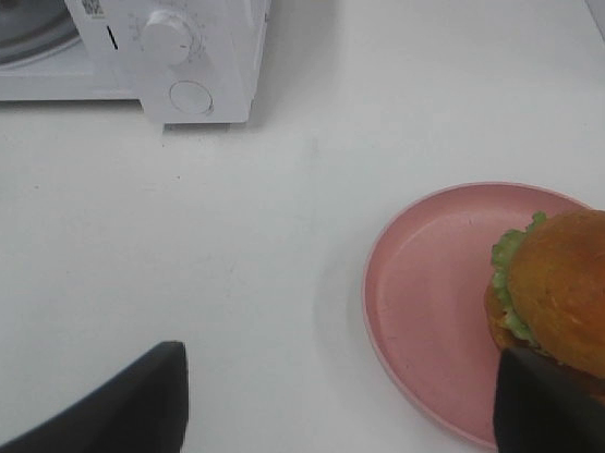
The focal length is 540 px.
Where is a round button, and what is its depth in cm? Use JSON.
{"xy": [191, 98], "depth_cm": 47.5}
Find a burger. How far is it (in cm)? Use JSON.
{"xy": [591, 291], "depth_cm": 30.2}
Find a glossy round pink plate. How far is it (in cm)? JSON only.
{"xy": [428, 264], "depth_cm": 41.8}
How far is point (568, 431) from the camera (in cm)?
8.8
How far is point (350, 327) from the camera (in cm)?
39.4
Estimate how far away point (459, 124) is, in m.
0.511
